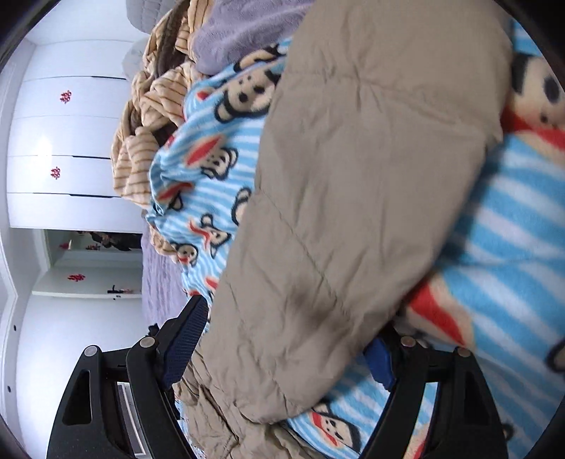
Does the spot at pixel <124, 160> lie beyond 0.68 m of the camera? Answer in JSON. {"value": false}
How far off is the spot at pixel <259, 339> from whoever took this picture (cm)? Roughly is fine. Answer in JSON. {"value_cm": 17}
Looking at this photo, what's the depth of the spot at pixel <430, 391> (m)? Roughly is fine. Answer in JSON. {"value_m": 0.08}
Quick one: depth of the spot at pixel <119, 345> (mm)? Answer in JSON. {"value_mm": 1621}
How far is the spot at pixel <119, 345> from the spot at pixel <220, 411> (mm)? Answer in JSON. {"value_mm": 2147}
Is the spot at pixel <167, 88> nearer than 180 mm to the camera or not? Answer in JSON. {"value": false}
